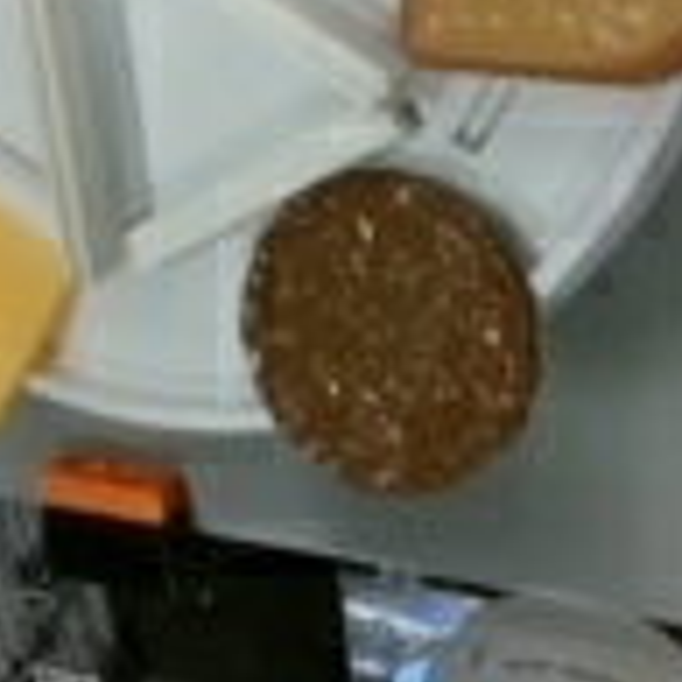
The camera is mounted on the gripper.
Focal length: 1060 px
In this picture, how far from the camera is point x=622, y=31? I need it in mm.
170 millimetres
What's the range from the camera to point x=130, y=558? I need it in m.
0.420 metres
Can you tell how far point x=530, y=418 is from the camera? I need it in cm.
33.5 centimetres
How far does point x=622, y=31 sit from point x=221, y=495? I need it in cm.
27.6 centimetres
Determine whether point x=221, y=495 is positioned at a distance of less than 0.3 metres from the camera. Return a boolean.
false
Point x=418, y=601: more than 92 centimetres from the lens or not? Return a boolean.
false
